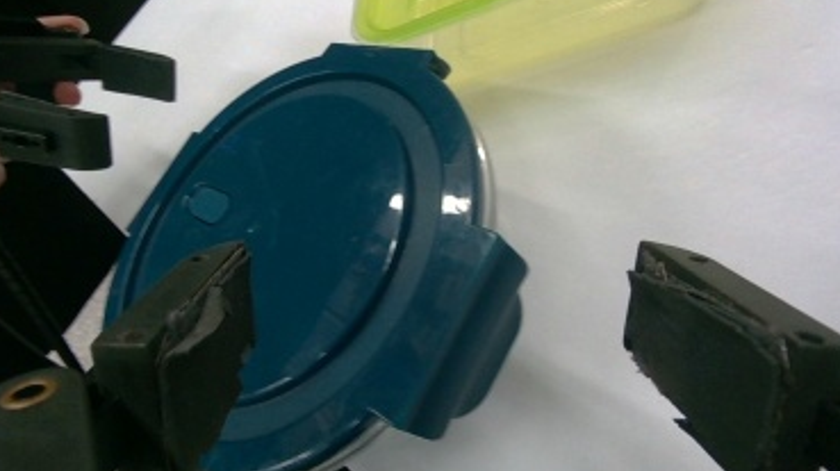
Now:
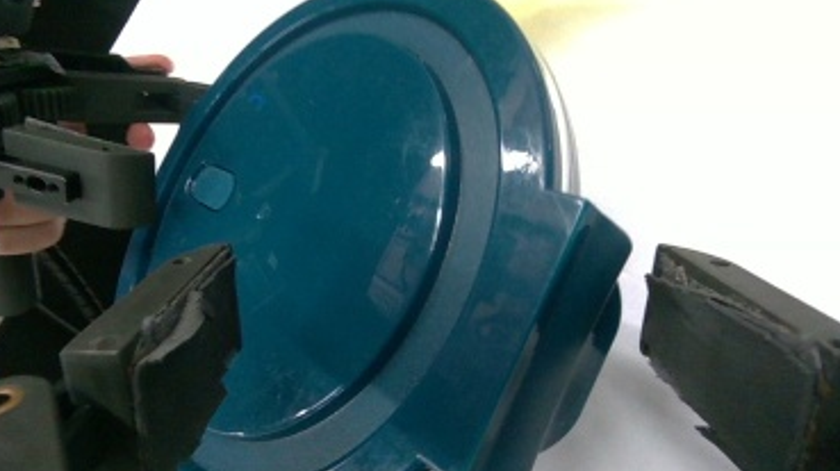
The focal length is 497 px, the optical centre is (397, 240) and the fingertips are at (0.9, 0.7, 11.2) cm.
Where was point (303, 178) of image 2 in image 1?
[289, 204]
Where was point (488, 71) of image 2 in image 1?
[439, 137]
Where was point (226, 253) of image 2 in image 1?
[241, 251]
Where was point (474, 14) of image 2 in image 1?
[432, 95]
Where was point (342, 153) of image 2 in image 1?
[323, 187]
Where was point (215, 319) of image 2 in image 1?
[232, 316]
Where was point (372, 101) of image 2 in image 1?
[350, 150]
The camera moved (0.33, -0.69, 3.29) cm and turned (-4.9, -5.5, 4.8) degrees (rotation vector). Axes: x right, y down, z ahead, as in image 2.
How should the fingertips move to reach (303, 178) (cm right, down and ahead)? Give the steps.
Same point in image 1: (289, 204)
Lens distortion: small
Without the rotation = (289, 204) rotated by (4.9, 5.5, -4.8) degrees = (333, 169)
Disparity in x = 333 - 303 = 30 px
Pixels from centre = 333 - 397 = -64 px
Depth = (focal length · move right - pixels from centre · move ahead) / disparity = (497 · 0.33 - (-64) · 3.29) / 30 = (164.01 - (-210.56)) / 30 = 374.57 / 30 = 12.5 cm
Right of the camera = (x - centre x) · depth / focal length = (303 - 397) · 12.5 / 497 = -2.4 cm
Down from the camera = (y - centre y) · depth / focal length = (178 - 240) · 12.5 / 497 = -1.6 cm
From the fingertips = (right, down, depth) - fingertips = (-2.4, -1.6, 12.5) - (0.9, 0.7, 11.2) = (-3.3, -2.3, 1.3) cm
If I closed now, would that point be between the fingertips? no
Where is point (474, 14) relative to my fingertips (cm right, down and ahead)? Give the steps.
Same point in image 1: (432, 95)
Lens distortion: small
Without the rotation = (432, 95) rotated by (4.9, 5.5, -4.8) degrees = (468, 41)
Disparity in y = 41 - 14 = 27 px
Pixels from centre = 41 - 240 = -199 px
Depth = (focal length · move down - pixels from centre · move ahead) / disparity = (497 · (-0.69) - (-199) · 3.29) / 27 = (-342.93 - (-654.71)) / 27 = 311.78 / 27 = 11.5 cm
Right of the camera = (x - centre x) · depth / focal length = (474 - 397) · 11.5 / 497 = 1.8 cm
Down from the camera = (y - centre y) · depth / focal length = (14 - 240) · 11.5 / 497 = -5.2 cm
From the fingertips = (right, down, depth) - fingertips = (1.8, -5.2, 11.5) - (0.9, 0.7, 11.2) = (0.9, -5.9, 0.3) cm
If I closed now, would that point be between the fingertips? no
